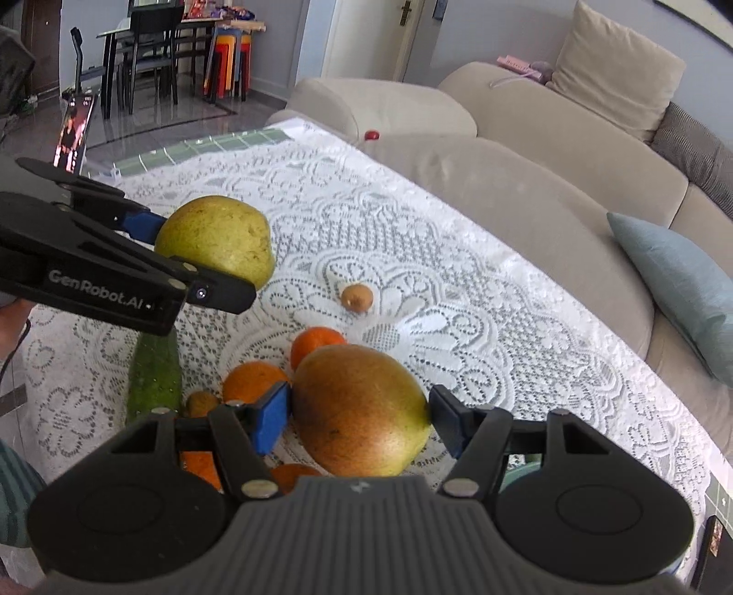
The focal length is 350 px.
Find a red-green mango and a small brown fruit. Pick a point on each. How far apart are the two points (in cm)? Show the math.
Red-green mango: at (360, 410), depth ≈ 11.5 cm
Small brown fruit: at (358, 296), depth ≈ 29.9 cm
Gap in the image plane ≈ 4.5 cm
Depth gap = 29.9 − 11.5 = 18.4 cm
Straight-line distance = √(gap in the image plane² + depth gap²) = √(4.5² + 18.4²) = 18.9 cm
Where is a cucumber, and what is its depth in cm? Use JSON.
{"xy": [154, 375], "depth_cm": 18.8}
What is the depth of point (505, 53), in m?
1.036
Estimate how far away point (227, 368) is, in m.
0.246
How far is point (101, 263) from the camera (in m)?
0.080
